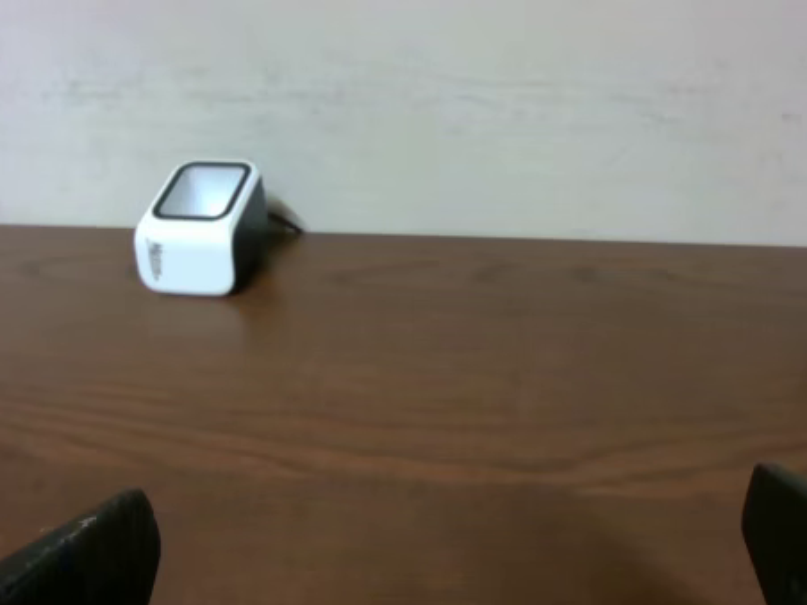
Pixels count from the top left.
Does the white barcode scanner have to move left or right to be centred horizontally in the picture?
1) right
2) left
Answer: 1) right
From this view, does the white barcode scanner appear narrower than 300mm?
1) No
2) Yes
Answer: 2) Yes
